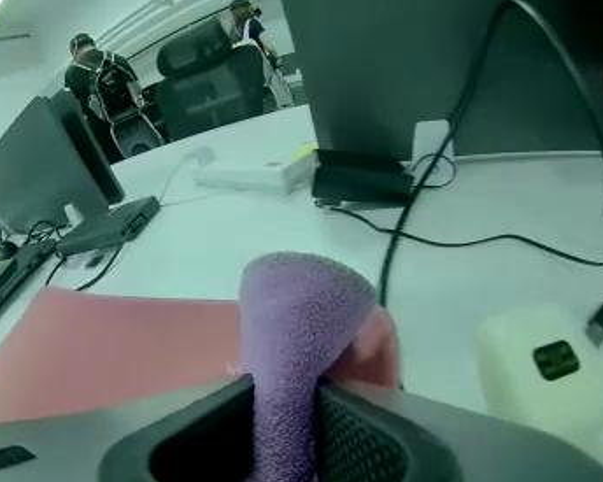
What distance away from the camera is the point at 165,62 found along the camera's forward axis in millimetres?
879

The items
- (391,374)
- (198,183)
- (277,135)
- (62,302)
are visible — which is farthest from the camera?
(277,135)

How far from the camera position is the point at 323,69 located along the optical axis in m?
0.227

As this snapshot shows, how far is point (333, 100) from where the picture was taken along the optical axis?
9.64 inches

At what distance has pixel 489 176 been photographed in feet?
0.783

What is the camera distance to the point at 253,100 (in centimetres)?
88.9

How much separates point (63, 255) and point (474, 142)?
0.606 meters

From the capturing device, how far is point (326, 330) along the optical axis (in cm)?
9.8

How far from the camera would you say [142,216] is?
356mm

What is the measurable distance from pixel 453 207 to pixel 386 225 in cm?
6.3

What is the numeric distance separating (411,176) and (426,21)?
13.9cm

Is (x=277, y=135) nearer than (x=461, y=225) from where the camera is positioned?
No

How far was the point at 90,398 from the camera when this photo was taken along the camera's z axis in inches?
5.51

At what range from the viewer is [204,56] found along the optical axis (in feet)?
2.818

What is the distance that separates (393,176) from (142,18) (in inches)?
148.67

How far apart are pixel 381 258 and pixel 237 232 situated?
0.153 meters

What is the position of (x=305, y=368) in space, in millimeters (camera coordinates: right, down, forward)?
(2, 48, 93)

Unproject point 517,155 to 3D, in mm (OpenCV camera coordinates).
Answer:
(253, -100, 256)

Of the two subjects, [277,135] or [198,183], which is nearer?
[198,183]

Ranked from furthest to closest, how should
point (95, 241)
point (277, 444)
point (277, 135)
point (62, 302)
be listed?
1. point (277, 135)
2. point (95, 241)
3. point (62, 302)
4. point (277, 444)

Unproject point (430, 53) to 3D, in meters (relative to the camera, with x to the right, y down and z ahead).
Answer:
(0.117, -0.168, 0.197)

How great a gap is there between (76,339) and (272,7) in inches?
143.77

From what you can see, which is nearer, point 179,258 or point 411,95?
point 411,95
